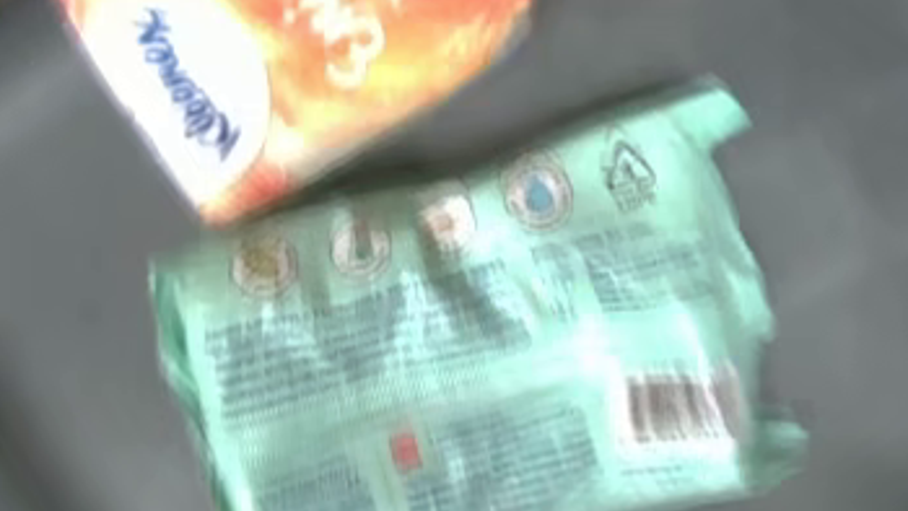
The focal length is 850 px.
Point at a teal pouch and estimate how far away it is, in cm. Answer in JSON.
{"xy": [465, 348], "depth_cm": 16.6}
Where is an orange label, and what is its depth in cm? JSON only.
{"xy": [286, 19], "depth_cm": 15.3}
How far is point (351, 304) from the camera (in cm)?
15.9
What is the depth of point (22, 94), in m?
0.18
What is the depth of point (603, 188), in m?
0.16
